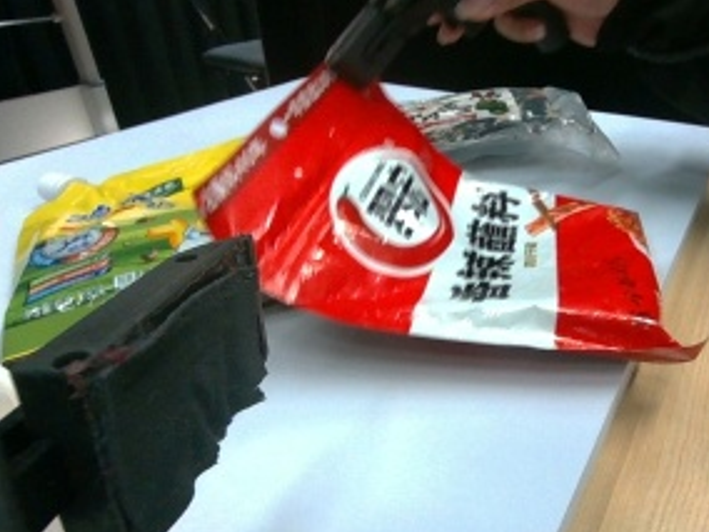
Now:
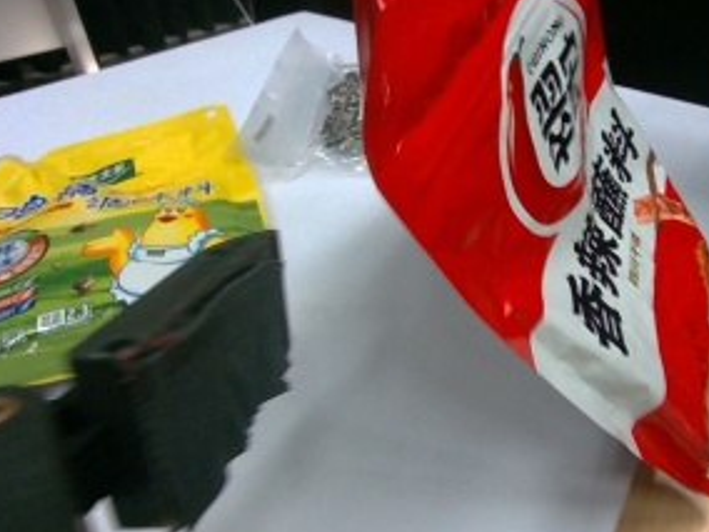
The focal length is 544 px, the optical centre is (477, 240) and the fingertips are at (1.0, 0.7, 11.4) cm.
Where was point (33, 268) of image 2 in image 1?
[107, 247]
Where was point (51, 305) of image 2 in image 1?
[124, 270]
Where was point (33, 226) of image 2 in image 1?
[103, 223]
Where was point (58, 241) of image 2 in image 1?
[126, 228]
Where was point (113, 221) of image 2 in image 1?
[170, 214]
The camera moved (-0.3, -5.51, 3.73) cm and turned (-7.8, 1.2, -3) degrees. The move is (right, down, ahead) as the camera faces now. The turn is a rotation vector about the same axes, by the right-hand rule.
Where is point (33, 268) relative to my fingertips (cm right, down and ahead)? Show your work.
In image 1: (107, 247)
Lens distortion: small
Without the rotation = (107, 247) rotated by (7.8, -1.2, 3) degrees = (88, 152)
Disparity in y = 152 - 268 = -116 px
Pixels from centre = 152 - 240 = -88 px
Depth = (focal length * move down - pixels from centre * move ahead) / disparity = (544 * (-5.51) - (-88) * 3.73) / (-116) = (-2997.44 - (-328.24)) / (-116) = -2669.2 / (-116) = 23.0 cm
Right of the camera ≈ -19.0 cm
Down from the camera ≈ 1.2 cm
From the fingertips = (right, down, depth) - fingertips = (-19.0, 1.2, 23.0) - (1.0, 0.7, 11.4) = (-20.0, 0.5, 11.6) cm
Between the fingers? no
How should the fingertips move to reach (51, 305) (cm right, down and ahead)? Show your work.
In image 1: (124, 270)
Lens distortion: small
Without the rotation = (124, 270) rotated by (7.8, -1.2, 3) degrees = (107, 177)
Disparity in y = 177 - 305 = -128 px
Pixels from centre = 177 - 240 = -63 px
Depth = (focal length * move down - pixels from centre * move ahead) / disparity = (544 * (-5.51) - (-63) * 3.73) / (-128) = (-2997.44 - (-234.99)) / (-128) = -2762.45 / (-128) = 21.6 cm
Right of the camera ≈ -17.1 cm
Down from the camera ≈ 2.6 cm
From the fingertips = (right, down, depth) - fingertips = (-17.1, 2.6, 21.6) - (1.0, 0.7, 11.4) = (-18.1, 1.9, 10.2) cm
Between the fingers? no
